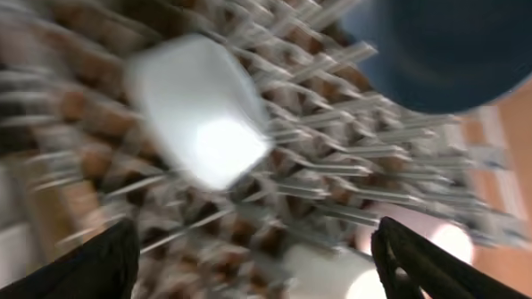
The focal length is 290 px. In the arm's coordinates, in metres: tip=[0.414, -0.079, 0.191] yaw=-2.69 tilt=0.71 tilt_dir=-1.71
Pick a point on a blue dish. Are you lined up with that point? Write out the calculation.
Blue dish: at (442, 31)
Spot straight below the gripper: (163, 201)
Offset right in the picture ≈ 0.203 m
Offset up in the picture ≈ 0.147 m
Picture right, in the arm's axes = (cos(yaw), sin(yaw)) = (cos(-2.69), sin(-2.69)) = (-0.900, -0.436)
Picture up, in the arm's axes = (-sin(yaw), cos(yaw)) = (0.436, -0.900)
Move = offset right * picture right + offset up * picture up = 0.203 * (-0.900, -0.436) + 0.147 * (0.436, -0.900) = (-0.119, -0.221) m
Target = tip + move = (0.414, -0.079) + (-0.119, -0.221) = (0.295, -0.300) m
Length of the move = sqrt((-0.119)^2 + (-0.221)^2) = 0.251 m
Lined up (within 0.02 m)? 0.251 >= 0.02, so no
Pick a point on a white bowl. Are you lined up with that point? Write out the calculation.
White bowl: at (202, 112)
Spot straight below the gripper: (163, 201)
Offset right in the picture ≈ 0.003 m
Offset up in the picture ≈ 0.061 m
Picture right, in the arm's axes = (cos(yaw), sin(yaw)) = (cos(-2.69), sin(-2.69)) = (-0.900, -0.436)
Picture up, in the arm's axes = (-sin(yaw), cos(yaw)) = (0.436, -0.900)
Move = offset right * picture right + offset up * picture up = 0.003 * (-0.900, -0.436) + 0.061 * (0.436, -0.900) = (0.024, -0.056) m
Target = tip + move = (0.414, -0.079) + (0.024, -0.056) = (0.438, -0.135) m
Length of the move = sqrt(0.024^2 + (-0.056)^2) = 0.061 m
Lined up (within 0.02 m)? 0.061 >= 0.02, so no
